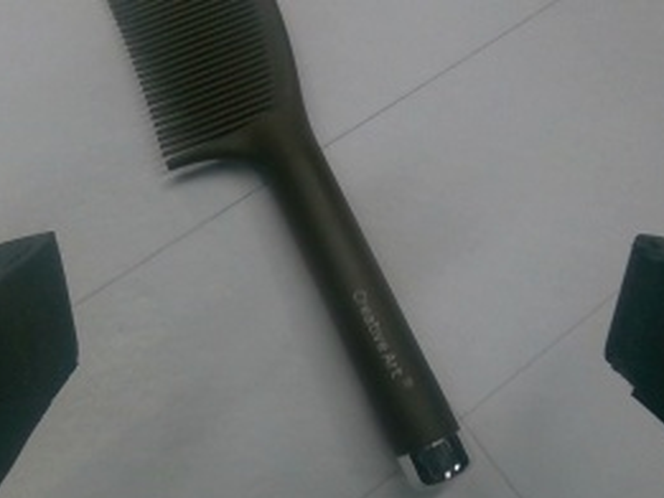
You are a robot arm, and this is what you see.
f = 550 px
How long is the dark brush handle please in metres?
=> ~0.108 m
Jaw opening for the dark brush handle in metres?
=> ~0.017 m
i need the depth for the dark brush handle
In metres, please.
=> ~0.142 m
